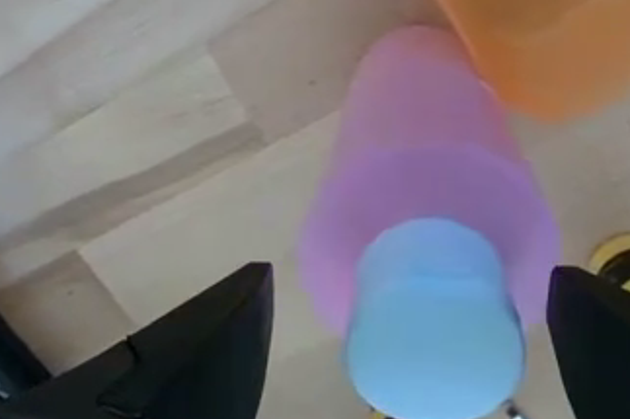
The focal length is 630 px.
Q: How far are the pincers' tips from the brighter pink bottle @ [430, 234]?
A: ~14 millimetres
